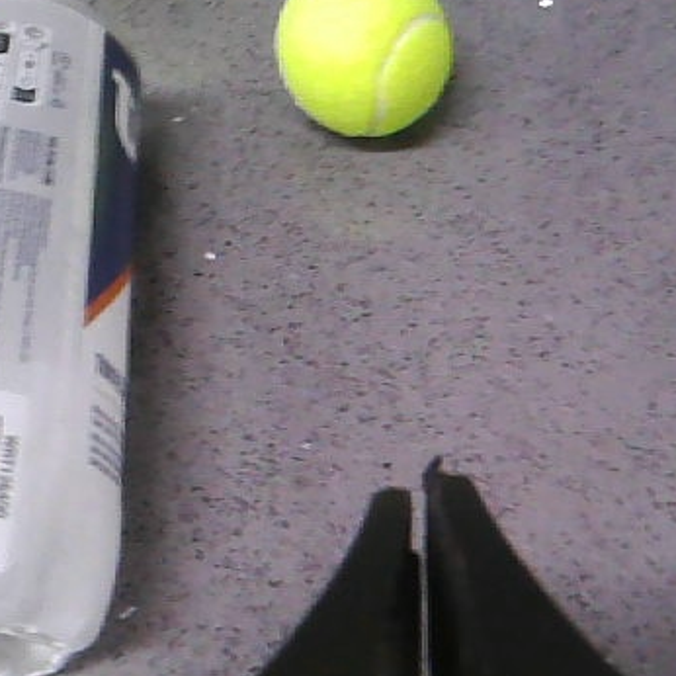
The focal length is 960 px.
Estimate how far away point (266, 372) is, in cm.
32.8
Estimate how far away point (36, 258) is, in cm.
26.5
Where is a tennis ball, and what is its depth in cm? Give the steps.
Pixel: (362, 42)
Edge pixels: (276, 46), (452, 46)
Apparent size = 452 - 276 = 176 px
Real size: about 6.6 cm
Depth = focal length * real size / apparent size = 960 * 6.6 / 176 = 36.0 cm
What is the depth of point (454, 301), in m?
0.348
